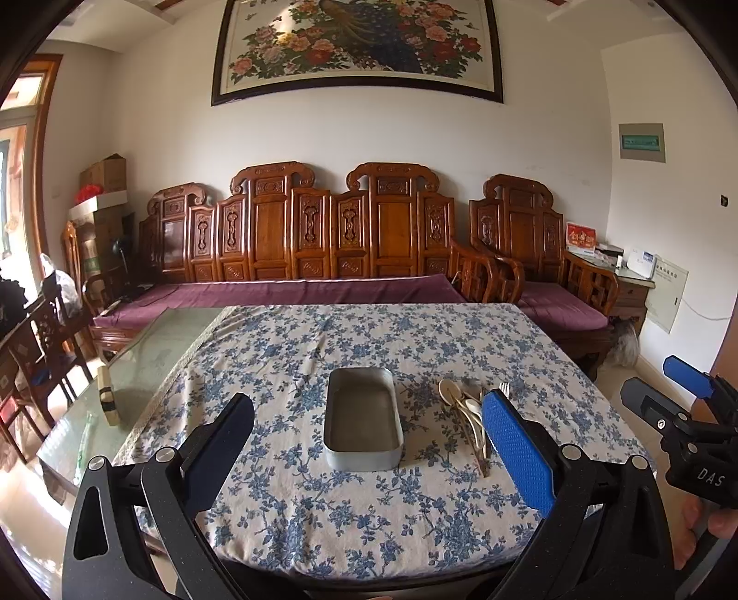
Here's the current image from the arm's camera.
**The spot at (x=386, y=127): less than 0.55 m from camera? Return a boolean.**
false

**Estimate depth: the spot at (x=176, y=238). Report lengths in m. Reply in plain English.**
About 1.50 m from the camera.

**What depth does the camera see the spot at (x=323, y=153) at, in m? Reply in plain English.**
Around 1.43 m.

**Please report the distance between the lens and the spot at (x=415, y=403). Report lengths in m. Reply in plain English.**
The spot at (x=415, y=403) sits about 0.54 m away.

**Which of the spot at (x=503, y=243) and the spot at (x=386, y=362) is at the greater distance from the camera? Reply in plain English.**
The spot at (x=503, y=243) sits farther back.

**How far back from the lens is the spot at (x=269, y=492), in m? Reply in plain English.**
Looks like 0.35 m.

